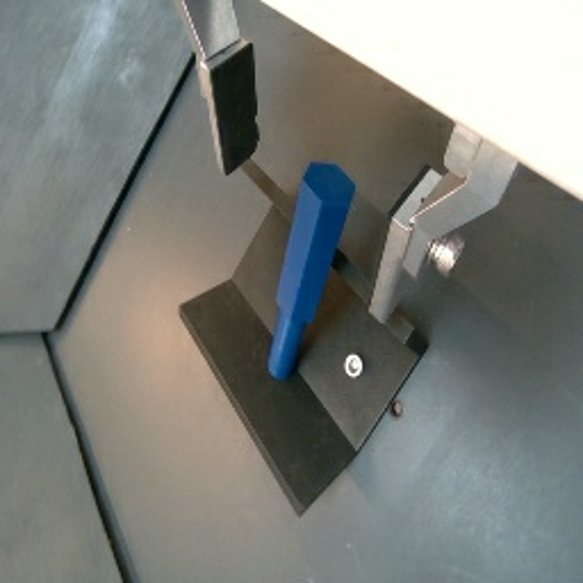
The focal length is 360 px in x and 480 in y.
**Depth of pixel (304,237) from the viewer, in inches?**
Pixel (304,237) sits about 5.7 in away.

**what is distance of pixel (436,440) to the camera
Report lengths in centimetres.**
17.9 cm, roughly.

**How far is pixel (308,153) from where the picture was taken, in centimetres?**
Close to 24.2 cm.

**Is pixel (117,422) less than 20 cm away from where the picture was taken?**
nope

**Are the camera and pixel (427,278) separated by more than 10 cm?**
yep

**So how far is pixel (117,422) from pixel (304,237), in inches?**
Around 9.0 in.

